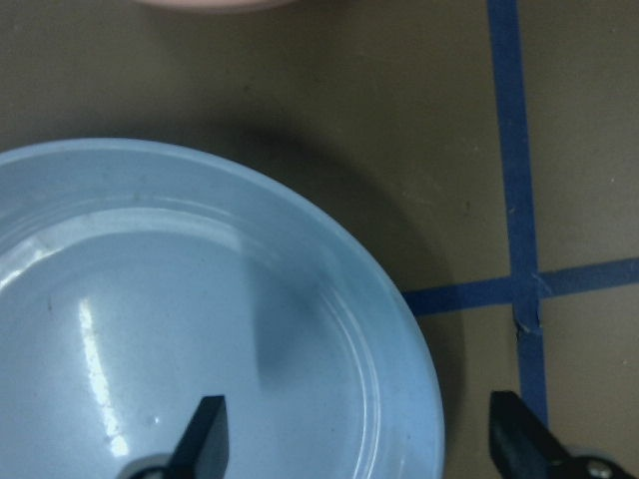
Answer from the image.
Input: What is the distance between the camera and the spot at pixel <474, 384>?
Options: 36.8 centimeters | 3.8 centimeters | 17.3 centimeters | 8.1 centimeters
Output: 17.3 centimeters
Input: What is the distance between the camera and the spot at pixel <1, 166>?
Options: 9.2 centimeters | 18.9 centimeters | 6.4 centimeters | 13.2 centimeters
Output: 13.2 centimeters
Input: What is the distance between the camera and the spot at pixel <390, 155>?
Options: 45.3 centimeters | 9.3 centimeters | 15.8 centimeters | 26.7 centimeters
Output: 15.8 centimeters
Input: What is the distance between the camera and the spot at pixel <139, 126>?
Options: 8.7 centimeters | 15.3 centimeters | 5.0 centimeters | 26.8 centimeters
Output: 15.3 centimeters
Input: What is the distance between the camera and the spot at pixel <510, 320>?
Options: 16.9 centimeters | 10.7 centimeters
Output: 16.9 centimeters
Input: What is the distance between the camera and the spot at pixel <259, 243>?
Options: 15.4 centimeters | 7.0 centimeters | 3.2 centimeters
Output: 15.4 centimeters
